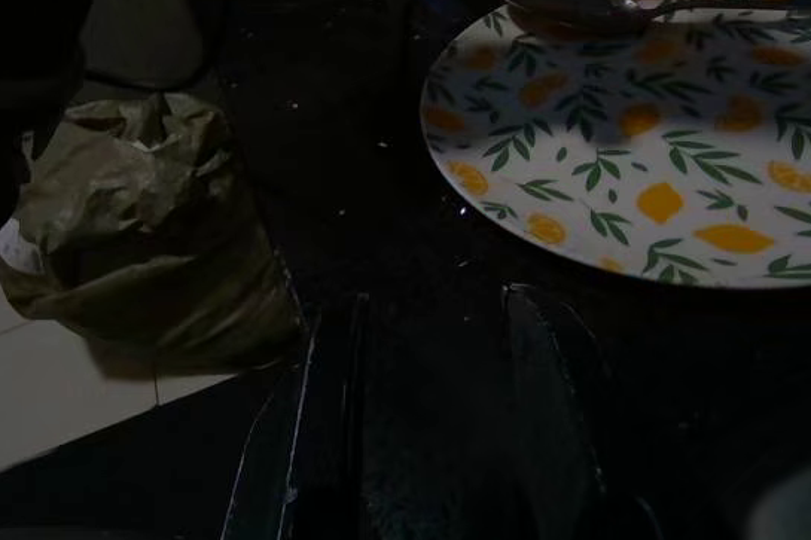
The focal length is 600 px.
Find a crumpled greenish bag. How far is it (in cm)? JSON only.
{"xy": [140, 231], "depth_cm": 80.6}
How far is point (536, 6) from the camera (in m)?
0.27
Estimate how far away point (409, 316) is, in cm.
18.4
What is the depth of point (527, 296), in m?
0.10
